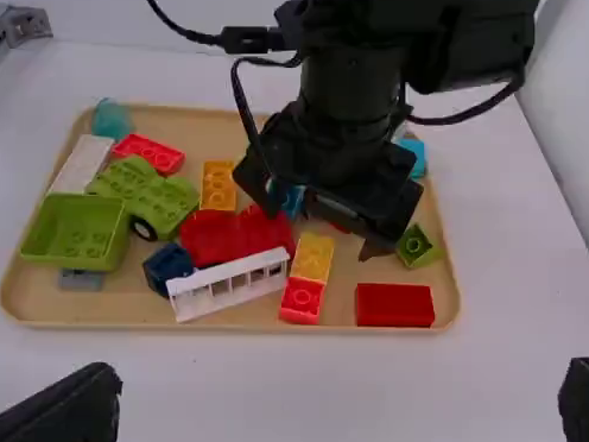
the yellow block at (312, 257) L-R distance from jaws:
Left: 0.026 metres
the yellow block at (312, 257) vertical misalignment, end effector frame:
Down: 0.138 metres
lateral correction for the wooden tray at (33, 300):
Left
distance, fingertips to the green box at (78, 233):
0.368 metres
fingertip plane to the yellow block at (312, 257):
0.281 metres
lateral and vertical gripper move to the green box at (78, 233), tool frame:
Left: 0.222 metres and down: 0.111 metres
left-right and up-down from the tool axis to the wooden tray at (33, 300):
Left: 0.246 metres and down: 0.148 metres
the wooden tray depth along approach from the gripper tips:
0.231 metres
